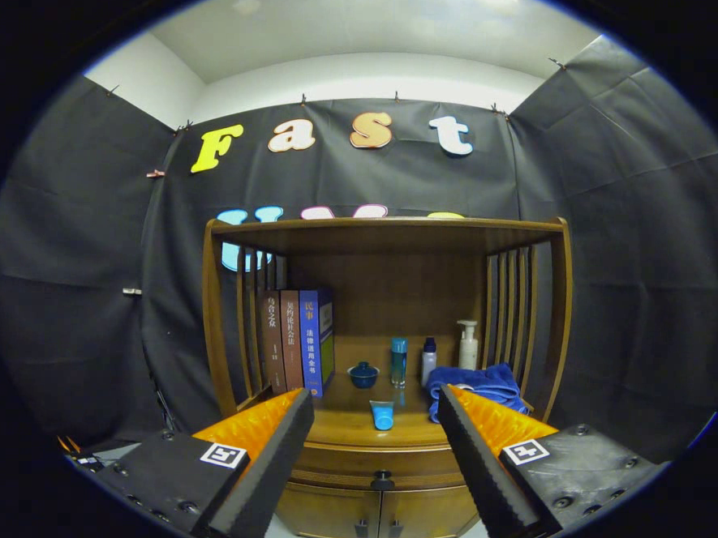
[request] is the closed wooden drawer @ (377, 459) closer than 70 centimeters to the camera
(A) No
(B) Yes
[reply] (B)
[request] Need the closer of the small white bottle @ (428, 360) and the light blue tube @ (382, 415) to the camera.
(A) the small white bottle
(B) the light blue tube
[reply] (B)
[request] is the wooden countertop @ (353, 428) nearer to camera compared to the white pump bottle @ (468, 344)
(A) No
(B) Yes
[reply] (B)
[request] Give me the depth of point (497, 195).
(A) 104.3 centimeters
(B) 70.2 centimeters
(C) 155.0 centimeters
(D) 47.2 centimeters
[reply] (A)
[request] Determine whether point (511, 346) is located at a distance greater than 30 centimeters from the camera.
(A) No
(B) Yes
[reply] (B)
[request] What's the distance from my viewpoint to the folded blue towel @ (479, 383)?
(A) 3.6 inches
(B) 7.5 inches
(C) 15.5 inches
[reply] (C)
